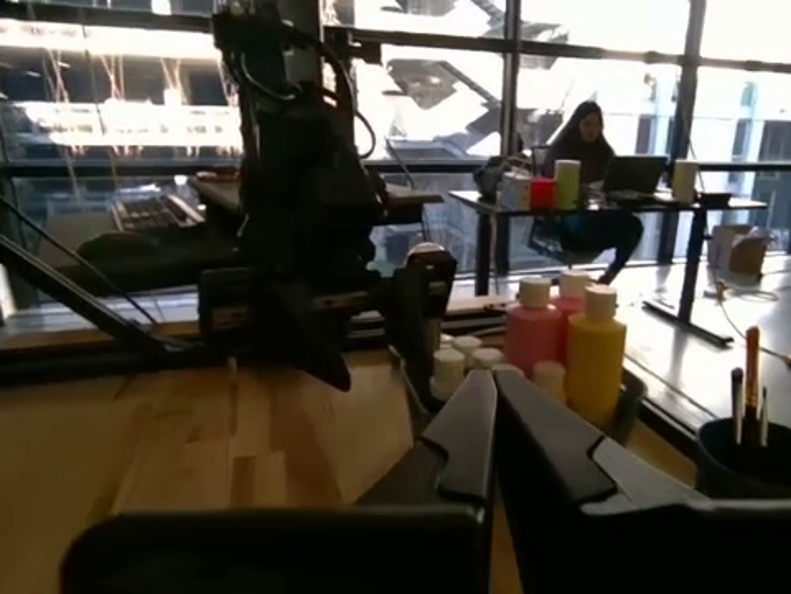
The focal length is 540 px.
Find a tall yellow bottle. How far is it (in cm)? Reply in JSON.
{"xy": [592, 377], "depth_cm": 45.1}
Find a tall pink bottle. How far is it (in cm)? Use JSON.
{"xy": [533, 319], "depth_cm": 46.2}
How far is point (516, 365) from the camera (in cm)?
47.5
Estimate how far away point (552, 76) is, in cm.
368.7
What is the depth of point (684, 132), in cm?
410.5
